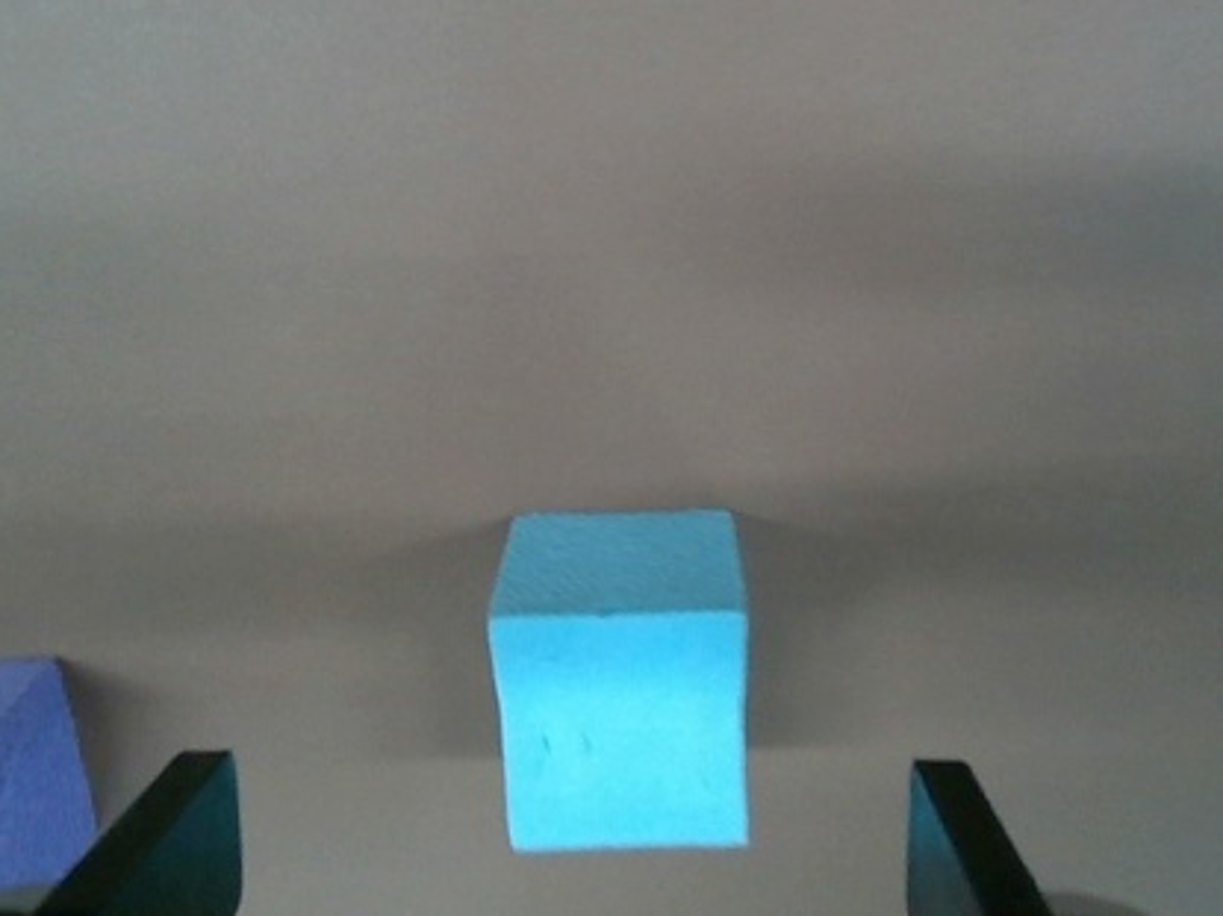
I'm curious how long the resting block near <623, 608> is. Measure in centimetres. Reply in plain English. Along its longest axis, the resting block near <623, 608> measures 8.2 cm.
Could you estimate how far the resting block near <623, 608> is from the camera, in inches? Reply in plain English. The distance between the lens and the resting block near <623, 608> is 10.3 in.
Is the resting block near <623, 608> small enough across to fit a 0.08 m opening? Yes
